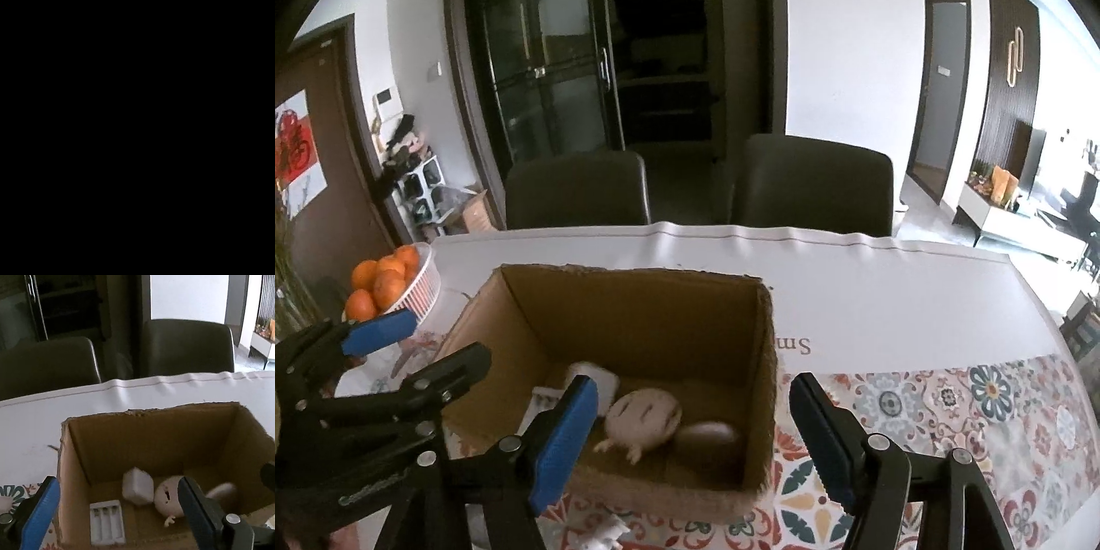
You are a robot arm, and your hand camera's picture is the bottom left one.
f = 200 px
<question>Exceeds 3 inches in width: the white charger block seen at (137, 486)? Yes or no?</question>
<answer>no</answer>
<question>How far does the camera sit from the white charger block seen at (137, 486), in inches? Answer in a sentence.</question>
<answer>The camera sees the white charger block seen at (137, 486) at a depth of 11.0 inches.</answer>
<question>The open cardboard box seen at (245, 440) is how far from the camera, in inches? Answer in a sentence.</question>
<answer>The distance between the lens and the open cardboard box seen at (245, 440) is 9.2 inches.</answer>
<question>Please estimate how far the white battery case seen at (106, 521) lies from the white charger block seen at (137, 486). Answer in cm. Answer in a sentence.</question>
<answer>The 3D distance between the white battery case seen at (106, 521) and the white charger block seen at (137, 486) comes to 6.7 centimetres.</answer>
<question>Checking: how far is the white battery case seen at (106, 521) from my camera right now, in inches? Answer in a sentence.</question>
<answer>From the viewpoint of this photo, the white battery case seen at (106, 521) is 10.4 inches away.</answer>
